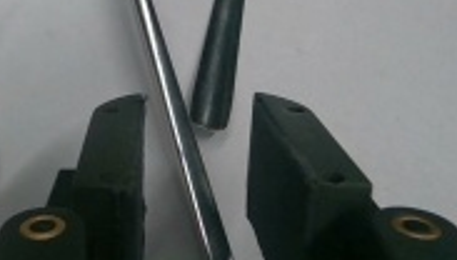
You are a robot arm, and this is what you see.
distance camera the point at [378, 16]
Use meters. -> It's roughly 0.174 meters from the lens.
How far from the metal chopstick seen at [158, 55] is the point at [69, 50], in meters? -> About 0.024 meters.
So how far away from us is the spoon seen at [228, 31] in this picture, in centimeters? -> It's 15.1 centimeters away.
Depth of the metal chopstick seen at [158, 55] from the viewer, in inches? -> It's 5.6 inches away.
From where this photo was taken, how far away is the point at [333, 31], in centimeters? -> Approximately 16.6 centimeters.
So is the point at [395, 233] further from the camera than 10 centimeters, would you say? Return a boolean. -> False
